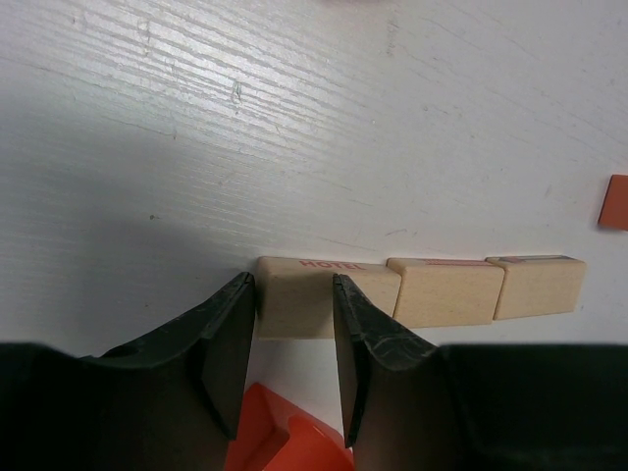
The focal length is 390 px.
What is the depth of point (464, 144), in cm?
17.3
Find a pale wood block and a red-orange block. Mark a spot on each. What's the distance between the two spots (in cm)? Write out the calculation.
Pale wood block: at (295, 308), depth ≈ 14.8 cm
Red-orange block: at (613, 216), depth ≈ 21.4 cm
Difference across the image ≈ 18.1 cm
Depth difference = 21.4 - 14.8 = 6.6 cm
Straight-line distance = sqrt(difference across the image^2 + depth difference^2) = sqrt(18.1^2 + 6.6^2) = 19.3 cm
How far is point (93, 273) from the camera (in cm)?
13.2
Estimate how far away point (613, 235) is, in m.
0.230
